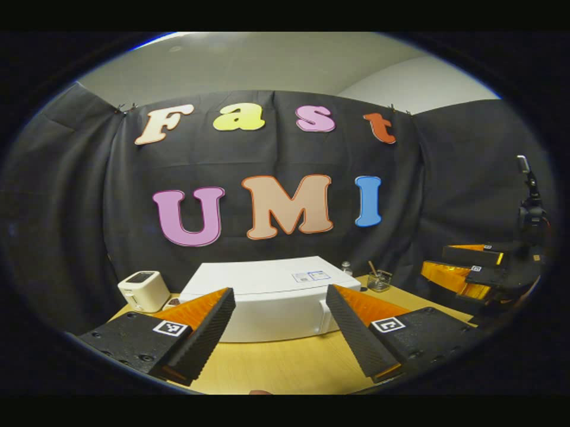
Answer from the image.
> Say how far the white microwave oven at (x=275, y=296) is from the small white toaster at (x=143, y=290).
391mm
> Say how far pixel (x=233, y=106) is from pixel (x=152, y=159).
350mm
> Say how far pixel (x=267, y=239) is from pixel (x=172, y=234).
316mm
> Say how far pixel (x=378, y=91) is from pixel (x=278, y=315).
1273mm
